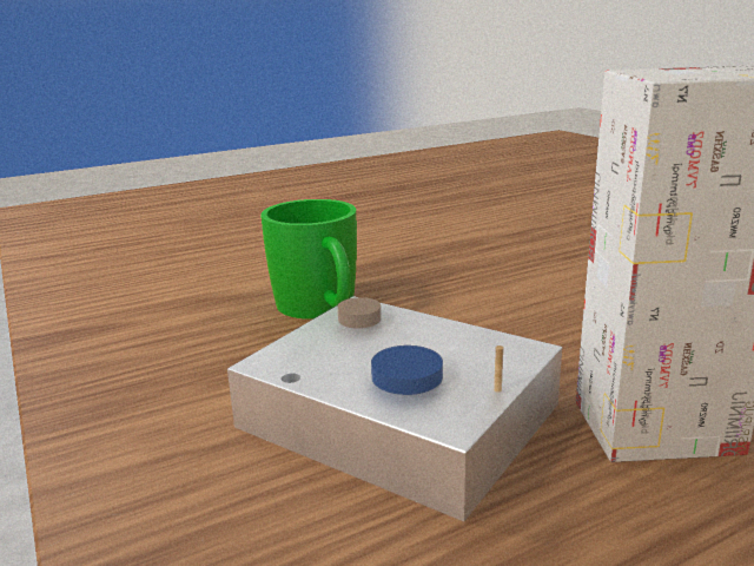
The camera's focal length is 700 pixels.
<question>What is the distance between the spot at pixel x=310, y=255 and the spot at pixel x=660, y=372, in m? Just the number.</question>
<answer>0.280</answer>
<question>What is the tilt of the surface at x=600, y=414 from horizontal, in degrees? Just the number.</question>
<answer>90</answer>
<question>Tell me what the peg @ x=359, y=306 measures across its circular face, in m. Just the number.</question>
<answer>0.029</answer>
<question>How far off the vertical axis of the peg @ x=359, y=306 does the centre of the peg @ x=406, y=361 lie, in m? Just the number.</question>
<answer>0.085</answer>
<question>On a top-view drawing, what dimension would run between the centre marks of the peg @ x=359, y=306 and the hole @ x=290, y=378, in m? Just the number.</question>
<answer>0.087</answer>
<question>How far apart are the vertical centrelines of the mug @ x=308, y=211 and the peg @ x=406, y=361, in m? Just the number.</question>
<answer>0.218</answer>
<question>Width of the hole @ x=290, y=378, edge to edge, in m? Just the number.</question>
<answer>0.011</answer>
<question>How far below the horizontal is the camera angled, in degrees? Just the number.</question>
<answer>22</answer>
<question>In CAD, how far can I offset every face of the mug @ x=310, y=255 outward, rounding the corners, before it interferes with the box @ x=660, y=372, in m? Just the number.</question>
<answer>0.181</answer>
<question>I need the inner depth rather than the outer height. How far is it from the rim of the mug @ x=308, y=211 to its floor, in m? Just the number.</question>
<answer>0.080</answer>
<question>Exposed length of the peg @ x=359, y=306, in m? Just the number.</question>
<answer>0.010</answer>
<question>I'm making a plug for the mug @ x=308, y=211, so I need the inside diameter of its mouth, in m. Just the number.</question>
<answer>0.069</answer>
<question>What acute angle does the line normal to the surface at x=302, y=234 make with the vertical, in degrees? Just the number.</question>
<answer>90</answer>
